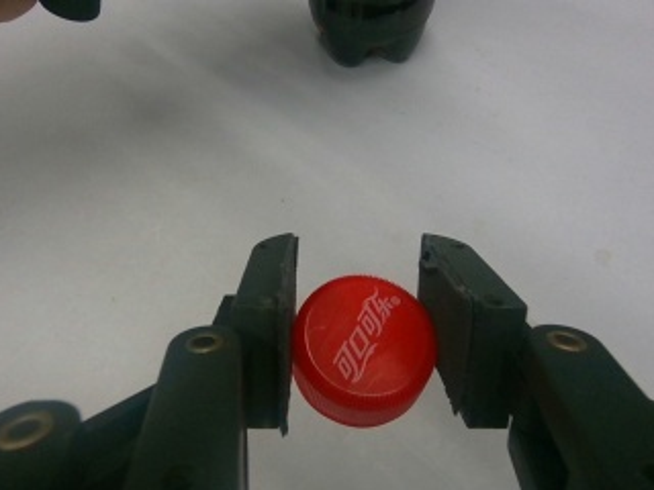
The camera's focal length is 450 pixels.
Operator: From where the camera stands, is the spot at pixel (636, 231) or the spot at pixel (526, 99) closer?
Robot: The spot at pixel (636, 231).
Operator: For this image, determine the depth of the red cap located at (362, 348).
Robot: 0.083m.
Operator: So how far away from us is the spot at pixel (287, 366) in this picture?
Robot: 0.080m.
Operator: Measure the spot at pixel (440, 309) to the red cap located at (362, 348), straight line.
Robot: 0.018m.
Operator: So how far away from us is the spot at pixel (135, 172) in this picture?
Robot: 0.209m.
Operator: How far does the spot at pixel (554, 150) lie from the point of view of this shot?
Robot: 0.196m.
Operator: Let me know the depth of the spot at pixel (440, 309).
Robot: 0.088m.
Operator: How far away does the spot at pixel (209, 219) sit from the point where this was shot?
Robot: 0.195m.
